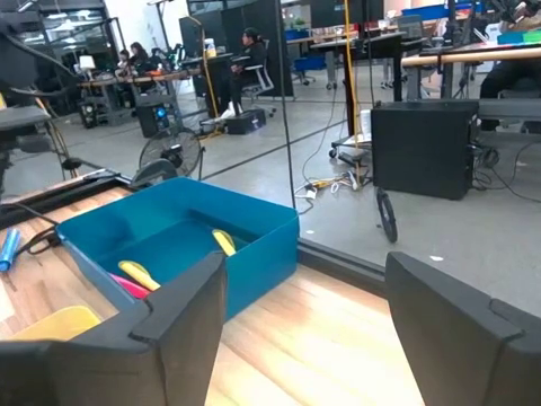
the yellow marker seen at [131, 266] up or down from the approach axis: down
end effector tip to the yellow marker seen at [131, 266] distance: 37.1 cm
